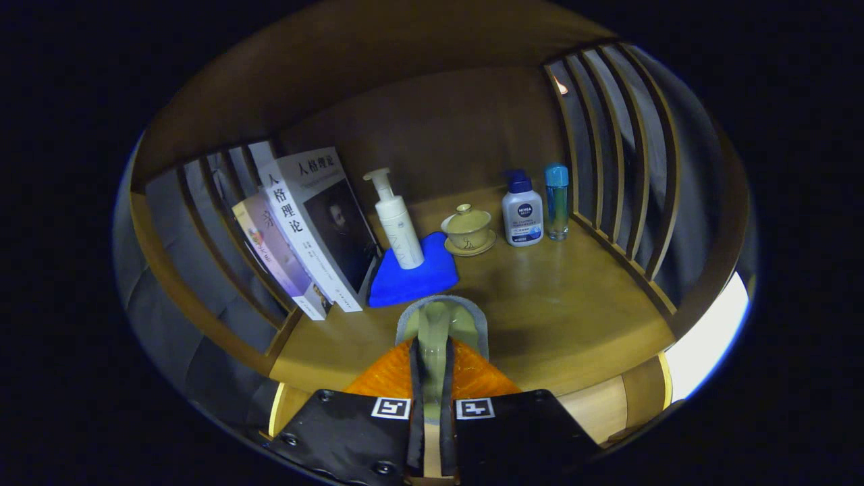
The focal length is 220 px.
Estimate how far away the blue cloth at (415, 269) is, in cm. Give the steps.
Real span ≈ 12.9 cm
Edges: (371, 284), (453, 257)
Span in the image = sqrt((453 - 371)^2 + (284 - 257)^2) = 86 px
Depth = focal length * real span / span in the image = 220 * 12.9 / 86 = 33.0 cm
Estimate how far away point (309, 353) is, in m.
0.247
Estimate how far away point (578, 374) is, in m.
0.142
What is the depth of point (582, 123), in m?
0.219
